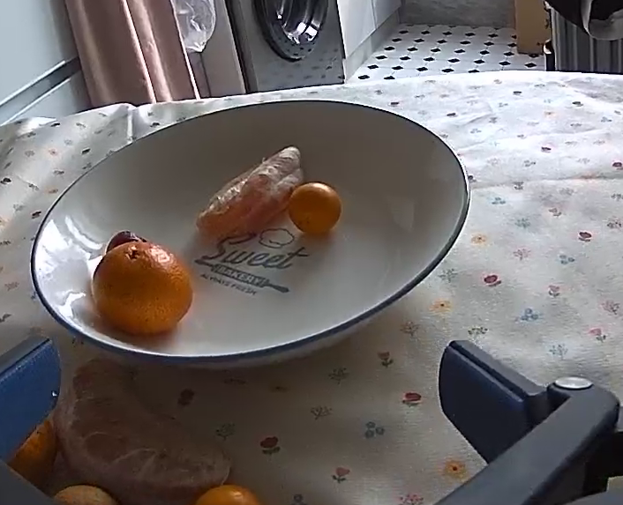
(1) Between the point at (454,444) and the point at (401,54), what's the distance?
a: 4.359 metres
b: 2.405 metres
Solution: b: 2.405 metres
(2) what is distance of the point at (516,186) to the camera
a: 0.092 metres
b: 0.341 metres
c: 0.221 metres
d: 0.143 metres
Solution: b: 0.341 metres
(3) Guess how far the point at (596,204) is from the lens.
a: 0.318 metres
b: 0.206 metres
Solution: a: 0.318 metres
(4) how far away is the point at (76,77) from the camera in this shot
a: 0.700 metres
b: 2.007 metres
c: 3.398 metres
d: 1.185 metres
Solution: d: 1.185 metres
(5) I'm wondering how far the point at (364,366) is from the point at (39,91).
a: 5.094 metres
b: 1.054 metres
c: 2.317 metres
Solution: b: 1.054 metres
